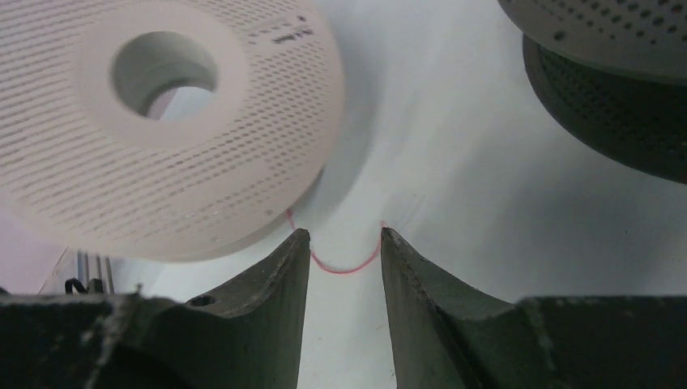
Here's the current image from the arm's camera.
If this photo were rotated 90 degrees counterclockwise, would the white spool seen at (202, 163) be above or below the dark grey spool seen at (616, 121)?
Below.
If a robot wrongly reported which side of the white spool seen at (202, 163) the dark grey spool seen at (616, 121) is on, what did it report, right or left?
Left.
